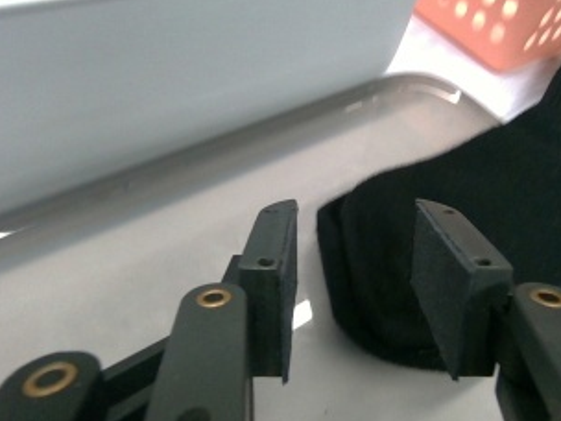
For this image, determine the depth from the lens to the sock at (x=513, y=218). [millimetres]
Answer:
I'd say 166 mm.
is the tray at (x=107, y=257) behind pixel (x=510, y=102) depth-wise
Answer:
no
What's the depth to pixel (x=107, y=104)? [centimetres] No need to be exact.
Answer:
It's about 14 cm away.
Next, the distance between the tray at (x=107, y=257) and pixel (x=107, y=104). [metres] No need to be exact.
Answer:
My estimate is 0.05 m.
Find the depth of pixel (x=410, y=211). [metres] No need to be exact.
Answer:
Approximately 0.16 m.
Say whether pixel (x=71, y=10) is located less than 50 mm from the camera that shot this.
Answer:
no
